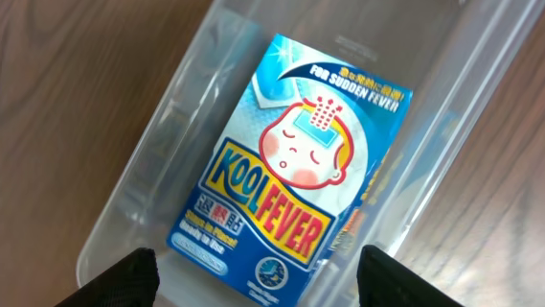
TCP correction for the container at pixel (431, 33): 13.3 centimetres right and 5.1 centimetres up
forward reach from fingertips to the container: 16.9 centimetres
